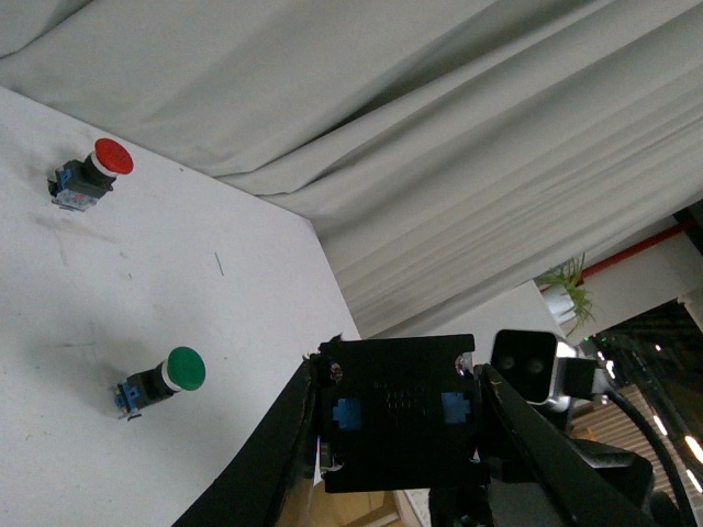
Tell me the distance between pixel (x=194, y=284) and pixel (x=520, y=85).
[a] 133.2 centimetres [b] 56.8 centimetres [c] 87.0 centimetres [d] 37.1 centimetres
b
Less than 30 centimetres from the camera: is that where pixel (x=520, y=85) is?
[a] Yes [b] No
b
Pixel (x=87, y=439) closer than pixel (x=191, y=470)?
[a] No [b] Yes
b
